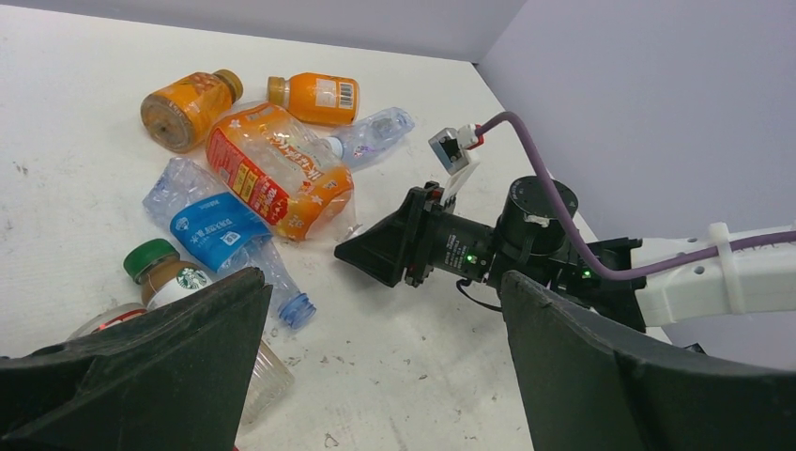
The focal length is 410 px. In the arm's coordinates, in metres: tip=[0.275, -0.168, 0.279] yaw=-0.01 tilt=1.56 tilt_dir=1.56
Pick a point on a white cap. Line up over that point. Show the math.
White cap: at (335, 145)
Where the gripper would land: (236, 426)
Offset right in the image ~ 0.031 m
Offset up in the image ~ 0.316 m
Image right, in the arm's axes = (cos(yaw), sin(yaw)) = (cos(-0.01), sin(-0.01)) = (1.000, -0.010)
Image up, in the arm's axes = (-sin(yaw), cos(yaw)) = (0.010, 1.000)
Move = offset right * image right + offset up * image up = 0.031 * (1.000, -0.010) + 0.316 * (0.010, 1.000) = (0.034, 0.316) m
New position = tip + move = (0.275, -0.168) + (0.034, 0.316) = (0.309, 0.148) m
Distance to move = sqrt(0.034**2 + 0.316**2) = 0.318 m
Lined up already (within 0.02 m)? 0.318 >= 0.02, so no
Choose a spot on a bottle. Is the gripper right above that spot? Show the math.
Bottle: at (319, 98)
Where the gripper would land: (236, 426)
Offset right in the image ~ -0.003 m
Offset up in the image ~ 0.379 m
Image right, in the arm's axes = (cos(yaw), sin(yaw)) = (cos(-0.01), sin(-0.01)) = (1.000, -0.010)
Image up, in the arm's axes = (-sin(yaw), cos(yaw)) = (0.010, 1.000)
Move = offset right * image right + offset up * image up = -0.003 * (1.000, -0.010) + 0.379 * (0.010, 1.000) = (0.001, 0.379) m
New position = tip + move = (0.275, -0.168) + (0.001, 0.379) = (0.276, 0.211) m
Distance to move = sqrt(0.001**2 + 0.379**2) = 0.379 m
Lined up (within 0.02 m)? 0.379 >= 0.02, so no
